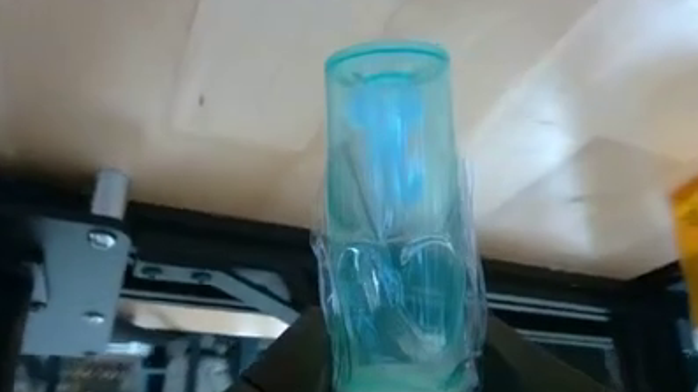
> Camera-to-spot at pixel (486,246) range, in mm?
280mm.
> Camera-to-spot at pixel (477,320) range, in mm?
90mm.
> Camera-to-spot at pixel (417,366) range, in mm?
82mm.
